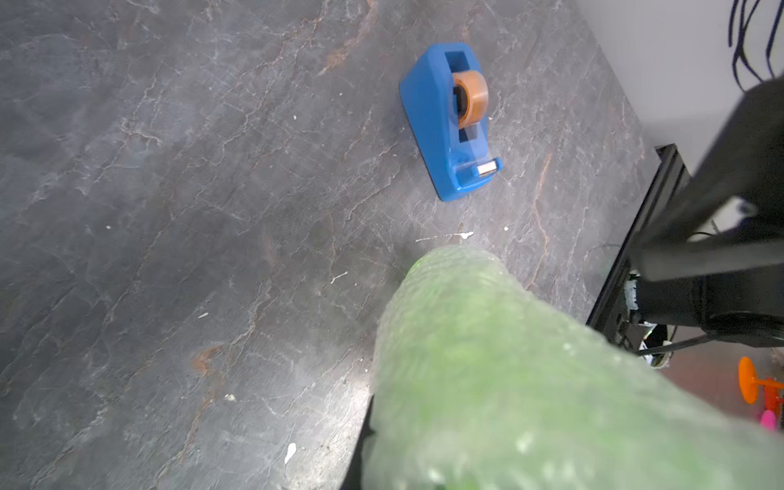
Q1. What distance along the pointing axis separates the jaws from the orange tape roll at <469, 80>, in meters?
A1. That'd be 0.192 meters.

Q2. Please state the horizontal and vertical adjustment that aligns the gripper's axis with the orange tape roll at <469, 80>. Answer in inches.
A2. The gripper should go 2.6 inches right and 4.0 inches up.

